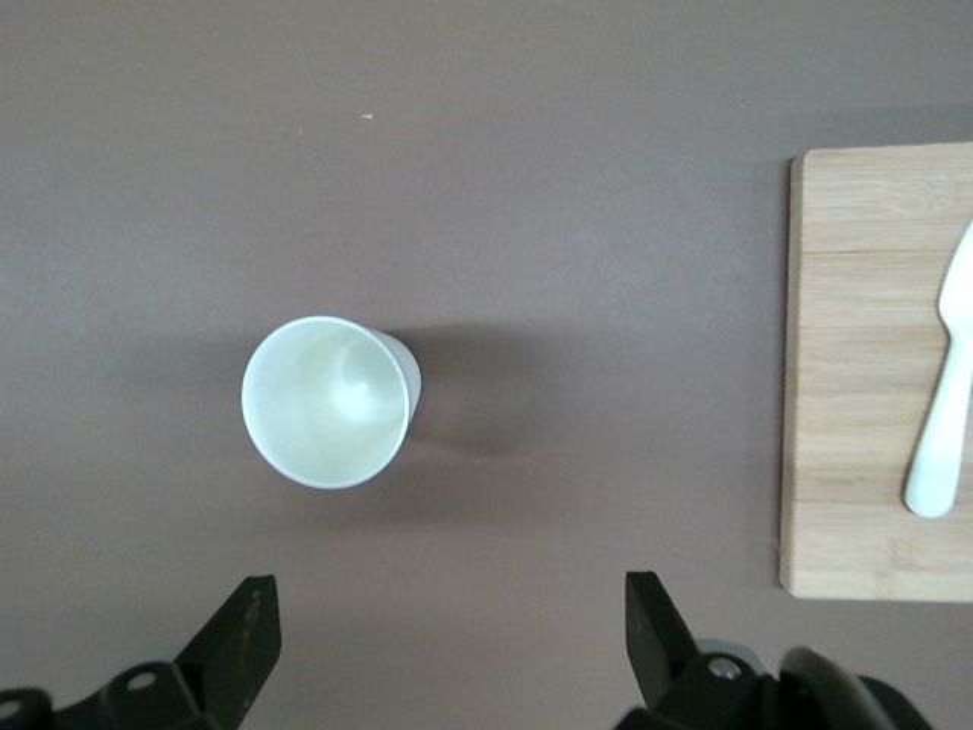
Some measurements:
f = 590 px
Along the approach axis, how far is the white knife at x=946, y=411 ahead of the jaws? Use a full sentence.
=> Ignoring sideways offset, the white knife at x=946, y=411 is ahead of the fingertips along the gripper's pointing direction by 0.137 m.
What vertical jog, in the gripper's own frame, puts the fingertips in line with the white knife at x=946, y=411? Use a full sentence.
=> The gripper's vertical error to the white knife at x=946, y=411, expressed in its own frame, is 0.021 m up.
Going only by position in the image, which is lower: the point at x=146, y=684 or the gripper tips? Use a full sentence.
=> In the image, the point at x=146, y=684 appears lower than the gripper tips.
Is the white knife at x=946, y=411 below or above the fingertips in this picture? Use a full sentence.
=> The white knife at x=946, y=411 appears above the fingertips in the picture.
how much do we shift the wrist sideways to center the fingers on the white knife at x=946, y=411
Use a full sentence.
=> The left-right offset of the white knife at x=946, y=411 with respect to the end effector is 0.247 m to the right.
